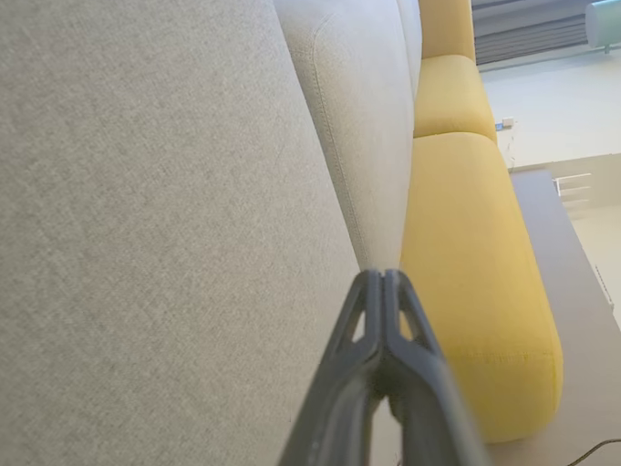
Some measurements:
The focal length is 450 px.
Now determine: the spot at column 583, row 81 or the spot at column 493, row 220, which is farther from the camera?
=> spot at column 583, row 81
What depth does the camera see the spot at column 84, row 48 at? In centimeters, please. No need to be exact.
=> 18
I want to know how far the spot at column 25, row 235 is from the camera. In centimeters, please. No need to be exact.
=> 15
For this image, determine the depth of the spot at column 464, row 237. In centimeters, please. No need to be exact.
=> 109
